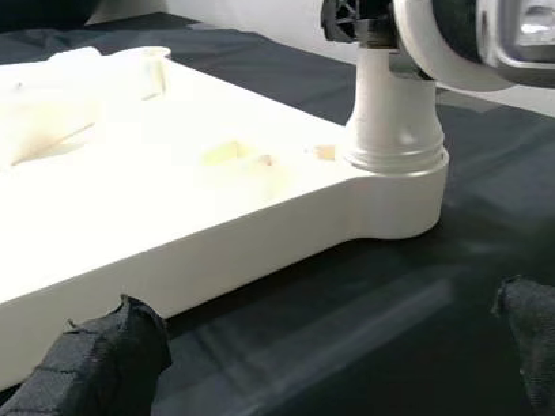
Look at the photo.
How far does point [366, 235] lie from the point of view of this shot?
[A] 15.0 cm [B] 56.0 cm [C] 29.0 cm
C
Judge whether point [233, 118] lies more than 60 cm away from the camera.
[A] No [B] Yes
A
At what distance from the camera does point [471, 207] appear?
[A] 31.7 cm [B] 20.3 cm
A
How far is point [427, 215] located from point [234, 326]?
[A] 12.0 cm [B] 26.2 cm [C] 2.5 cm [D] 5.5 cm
A
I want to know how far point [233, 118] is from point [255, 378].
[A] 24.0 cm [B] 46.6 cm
A
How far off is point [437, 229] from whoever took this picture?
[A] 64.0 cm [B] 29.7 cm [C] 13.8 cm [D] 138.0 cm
B
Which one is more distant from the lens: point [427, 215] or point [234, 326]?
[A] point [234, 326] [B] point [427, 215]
B
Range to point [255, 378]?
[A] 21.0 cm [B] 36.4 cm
A
